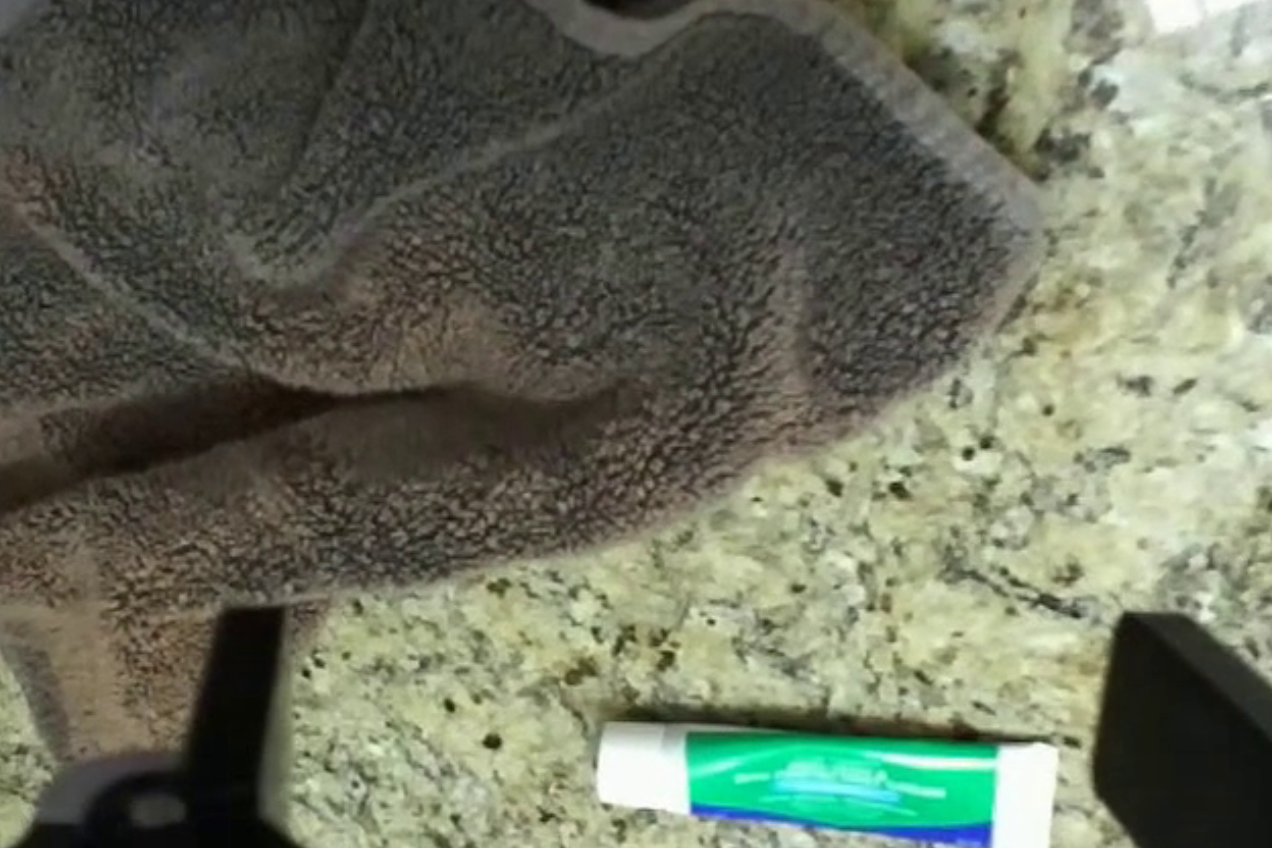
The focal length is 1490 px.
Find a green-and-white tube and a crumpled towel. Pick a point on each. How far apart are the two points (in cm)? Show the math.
Green-and-white tube: at (834, 783), depth ~ 40.5 cm
Crumpled towel: at (266, 113), depth ~ 34.2 cm
Offset across the image ~ 22.2 cm
Depth offset = 40.5 - 34.2 = 6.3 cm
Total distance = sqrt(offset across the image**2 + depth offset**2) = sqrt(22.2**2 + 6.3**2) = 23.1 cm
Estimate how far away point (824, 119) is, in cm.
30.1
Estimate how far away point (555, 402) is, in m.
0.345
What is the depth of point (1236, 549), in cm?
34.3
